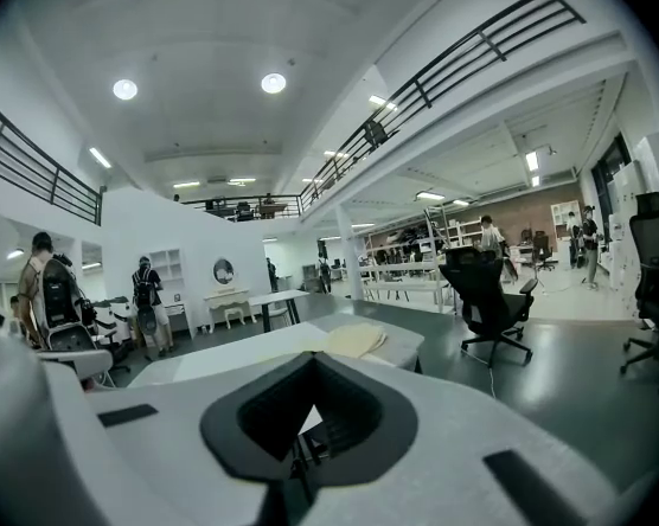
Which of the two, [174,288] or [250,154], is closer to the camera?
[174,288]

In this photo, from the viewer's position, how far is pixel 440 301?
256.2 cm

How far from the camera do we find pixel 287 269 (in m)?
6.94

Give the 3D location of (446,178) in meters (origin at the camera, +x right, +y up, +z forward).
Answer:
(2.853, 2.030, 3.756)

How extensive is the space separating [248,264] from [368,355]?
4.03 m

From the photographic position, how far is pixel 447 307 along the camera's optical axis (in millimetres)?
2851

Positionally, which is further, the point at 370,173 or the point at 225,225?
the point at 225,225

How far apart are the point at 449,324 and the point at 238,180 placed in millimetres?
9155

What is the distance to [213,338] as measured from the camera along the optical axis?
110.74 inches

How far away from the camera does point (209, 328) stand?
10.878 feet

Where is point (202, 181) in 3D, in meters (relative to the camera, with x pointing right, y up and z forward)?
(-5.791, 3.782, 6.663)

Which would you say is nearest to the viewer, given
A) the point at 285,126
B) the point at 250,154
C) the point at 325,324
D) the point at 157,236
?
the point at 325,324

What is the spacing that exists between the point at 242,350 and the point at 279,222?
18.612 ft

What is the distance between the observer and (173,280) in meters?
3.07

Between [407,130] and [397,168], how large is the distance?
2.061 feet

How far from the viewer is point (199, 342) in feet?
8.53

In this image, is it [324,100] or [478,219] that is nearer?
[324,100]

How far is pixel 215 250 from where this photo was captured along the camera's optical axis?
3.64 metres

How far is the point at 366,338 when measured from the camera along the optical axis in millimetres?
694

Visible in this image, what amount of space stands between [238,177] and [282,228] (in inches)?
163.14

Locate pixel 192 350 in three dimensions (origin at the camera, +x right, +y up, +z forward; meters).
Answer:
(-2.241, -1.463, 2.314)

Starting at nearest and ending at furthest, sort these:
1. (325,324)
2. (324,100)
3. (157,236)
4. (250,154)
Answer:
(325,324) → (157,236) → (324,100) → (250,154)

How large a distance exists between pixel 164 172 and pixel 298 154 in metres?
5.78
